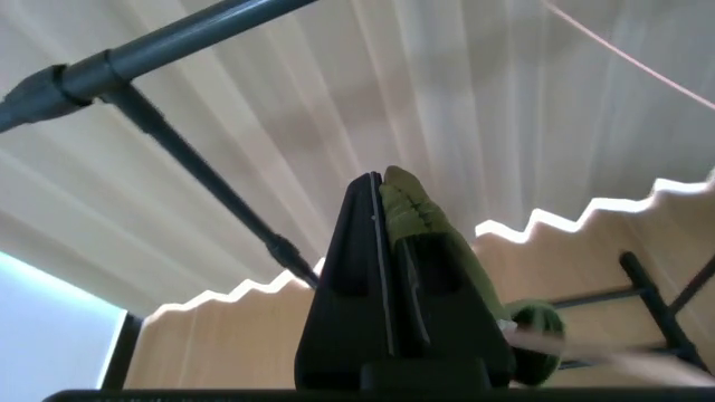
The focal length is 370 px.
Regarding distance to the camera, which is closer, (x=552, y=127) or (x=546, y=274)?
(x=552, y=127)

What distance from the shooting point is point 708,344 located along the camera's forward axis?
33.83 inches

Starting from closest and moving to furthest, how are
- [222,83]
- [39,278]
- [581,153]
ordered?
[222,83] → [581,153] → [39,278]

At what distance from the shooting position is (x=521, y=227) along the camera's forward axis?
110.4 centimetres

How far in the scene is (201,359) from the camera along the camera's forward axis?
1297 mm

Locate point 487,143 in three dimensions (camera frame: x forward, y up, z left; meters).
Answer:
(0.838, 0.134, -0.312)

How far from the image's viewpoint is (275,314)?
1303mm

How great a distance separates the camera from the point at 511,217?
1.061 meters

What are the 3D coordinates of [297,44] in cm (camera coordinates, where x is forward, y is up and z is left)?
(63.5, 27.5, 9.4)

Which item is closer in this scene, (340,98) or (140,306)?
(340,98)

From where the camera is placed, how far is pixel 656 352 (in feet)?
2.925

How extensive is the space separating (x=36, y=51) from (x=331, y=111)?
51.3cm

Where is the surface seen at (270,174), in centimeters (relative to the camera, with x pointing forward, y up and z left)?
(87.9, 6.5, 19.5)

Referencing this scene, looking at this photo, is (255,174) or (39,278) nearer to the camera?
(255,174)

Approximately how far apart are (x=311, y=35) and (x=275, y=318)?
0.987m

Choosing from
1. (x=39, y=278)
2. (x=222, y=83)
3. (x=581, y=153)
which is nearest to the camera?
(x=222, y=83)

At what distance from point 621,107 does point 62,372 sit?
179.5cm

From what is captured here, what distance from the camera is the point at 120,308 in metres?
1.427

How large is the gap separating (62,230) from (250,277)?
55.4 cm

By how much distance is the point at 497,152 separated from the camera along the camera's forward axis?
2.825ft

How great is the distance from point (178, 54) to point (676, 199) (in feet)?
4.284

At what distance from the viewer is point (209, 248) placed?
3.641 ft

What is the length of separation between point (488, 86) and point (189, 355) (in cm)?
131.3
